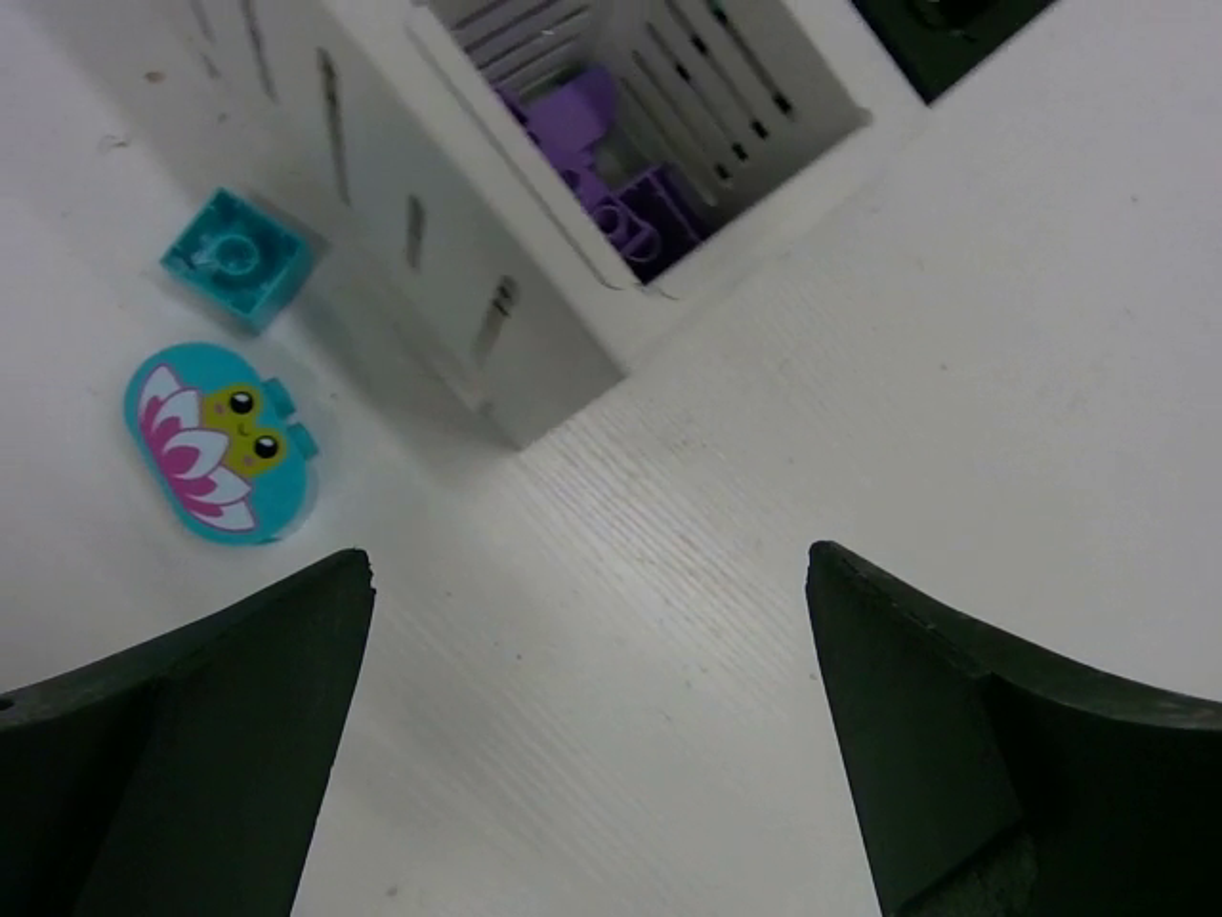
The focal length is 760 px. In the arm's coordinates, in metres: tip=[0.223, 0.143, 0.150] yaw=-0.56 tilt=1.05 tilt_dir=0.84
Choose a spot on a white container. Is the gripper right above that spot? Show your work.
White container: at (443, 239)
Where the gripper would land: (501, 571)
Offset right in the image ≈ -0.028 m
Offset up in the image ≈ 0.077 m
Image right, in the arm's axes = (cos(yaw), sin(yaw)) = (cos(-0.56), sin(-0.56)) = (0.847, -0.531)
Image up, in the arm's axes = (-sin(yaw), cos(yaw)) = (0.531, 0.847)
Move = offset right × image right + offset up × image up = -0.028 × (0.847, -0.531) + 0.077 × (0.531, 0.847) = (0.017, 0.080) m
Goal = tip + move = (0.223, 0.143) + (0.017, 0.080) = (0.240, 0.223) m
Length of the move = √(0.017² + 0.080²) = 0.082 m
Lined up (within 0.02 m)? 0.082 ≥ 0.02, so no
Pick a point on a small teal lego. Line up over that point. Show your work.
Small teal lego: at (237, 255)
Where the gripper would land: (501, 571)
Offset right in the image ≈ -0.088 m
Offset up in the image ≈ 0.102 m
Image right, in the arm's axes = (cos(yaw), sin(yaw)) = (cos(-0.56), sin(-0.56)) = (0.847, -0.531)
Image up, in the arm's axes = (-sin(yaw), cos(yaw)) = (0.531, 0.847)
Move = offset right × image right + offset up × image up = -0.088 × (0.847, -0.531) + 0.102 × (0.531, 0.847) = (-0.020, 0.133) m
Goal = tip + move = (0.223, 0.143) + (-0.020, 0.133) = (0.203, 0.276) m
Length of the move = √((-0.020)² + 0.133²) = 0.134 m
Lined up to begin with (within 0.02 m)? 0.134 ≥ 0.02, so no
